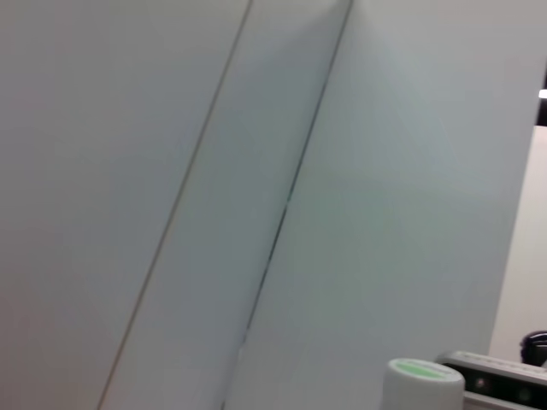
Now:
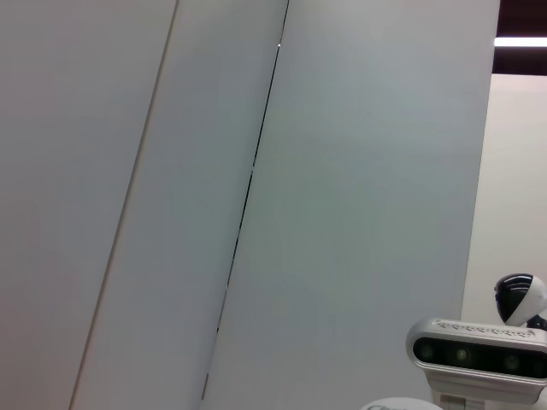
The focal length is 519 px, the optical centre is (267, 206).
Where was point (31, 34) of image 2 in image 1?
[102, 69]
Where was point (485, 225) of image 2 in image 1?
[516, 278]
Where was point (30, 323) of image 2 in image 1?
[69, 335]
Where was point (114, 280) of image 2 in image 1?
[148, 301]
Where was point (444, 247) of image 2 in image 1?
[473, 299]
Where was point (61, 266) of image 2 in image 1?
[103, 284]
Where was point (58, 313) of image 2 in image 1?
[95, 327]
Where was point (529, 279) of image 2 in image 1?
out of view
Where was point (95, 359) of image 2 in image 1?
[122, 375]
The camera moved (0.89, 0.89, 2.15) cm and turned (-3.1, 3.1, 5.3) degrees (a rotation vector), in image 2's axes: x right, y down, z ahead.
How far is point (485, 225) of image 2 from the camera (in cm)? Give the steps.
Match in image 1: (516, 278)
Lens distortion: small
Corrected for the turn = (516, 278) rotated by (3.1, -3.1, -5.3) degrees = (485, 227)
Shift in y = 227 - 225 = 2 px, too small to triangulate
Depth by eye: about 276.4 cm
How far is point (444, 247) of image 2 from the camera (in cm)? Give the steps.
Match in image 1: (473, 299)
Lens distortion: small
Corrected for the turn = (473, 299) rotated by (3.1, -3.1, -5.3) degrees = (446, 251)
Shift in y = 251 - 247 = 4 px, too small to triangulate
Depth by eye: about 84.6 cm
